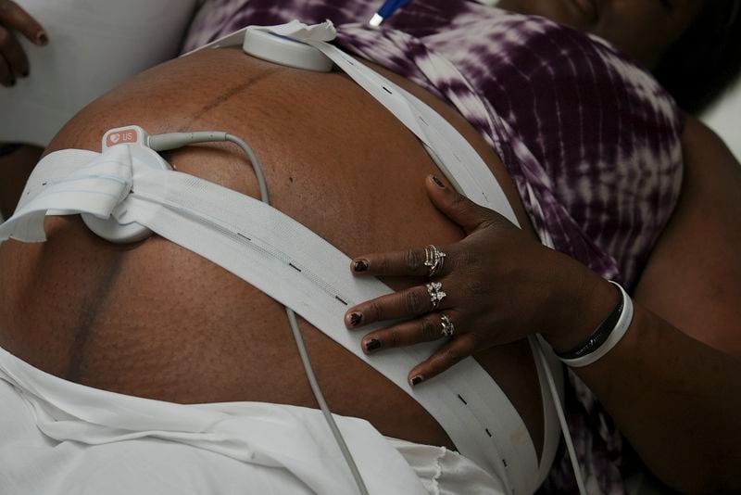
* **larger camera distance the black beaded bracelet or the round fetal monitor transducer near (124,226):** The black beaded bracelet.
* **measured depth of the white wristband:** 80 centimetres.
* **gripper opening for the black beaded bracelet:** 1 centimetre.
